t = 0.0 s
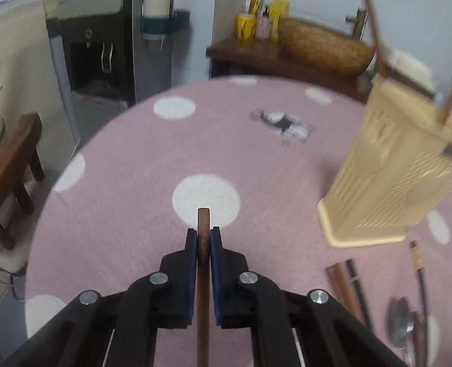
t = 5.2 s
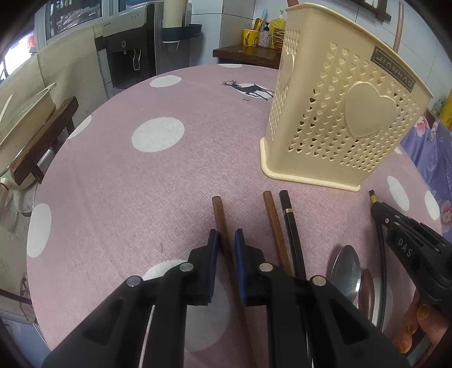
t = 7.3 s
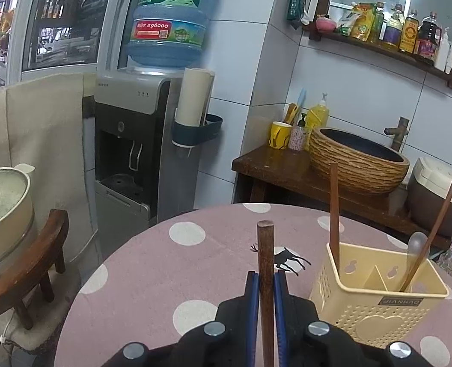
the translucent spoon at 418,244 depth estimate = 24 cm.
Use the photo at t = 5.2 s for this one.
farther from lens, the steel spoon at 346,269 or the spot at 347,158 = The spot at 347,158.
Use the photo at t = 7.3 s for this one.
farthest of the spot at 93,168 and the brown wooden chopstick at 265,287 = The spot at 93,168.
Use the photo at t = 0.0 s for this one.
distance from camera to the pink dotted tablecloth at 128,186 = 23 cm.
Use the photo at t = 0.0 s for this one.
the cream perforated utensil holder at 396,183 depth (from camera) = 14 cm.
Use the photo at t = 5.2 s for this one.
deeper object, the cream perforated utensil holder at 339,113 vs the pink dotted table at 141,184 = The pink dotted table.
